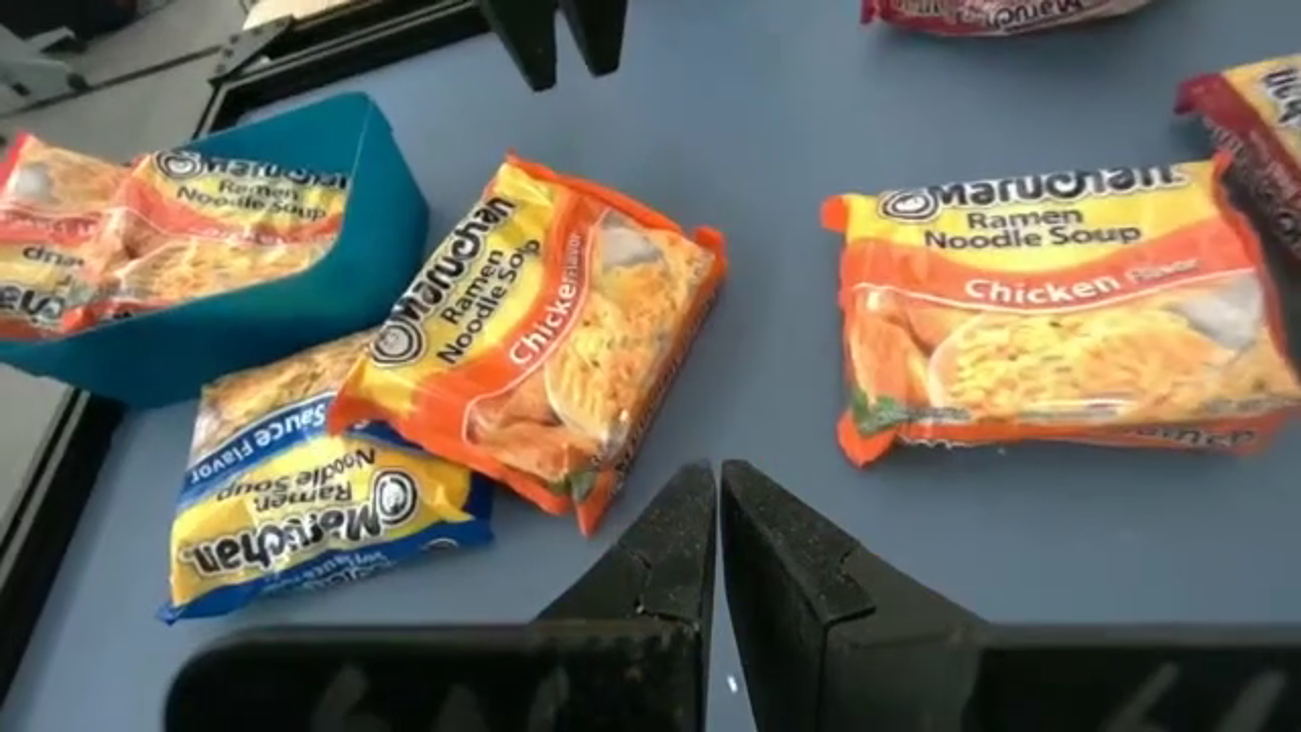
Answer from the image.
Q1. What is the direct line distance between the blue bin located at (151, 356) and the orange packet located at (517, 369)?
A1. 191 mm

Q2. Quick check: width of the orange packet located at (517, 369)?
A2. 108 mm

Q3. Work out how far the yellow-and-blue noodle packet located at (310, 507) is from the camera's viewpoint.
A3. 245 mm

Q4. Which one is closer up, the orange packet located at (517, 369) or the blue bin?
A4. the orange packet

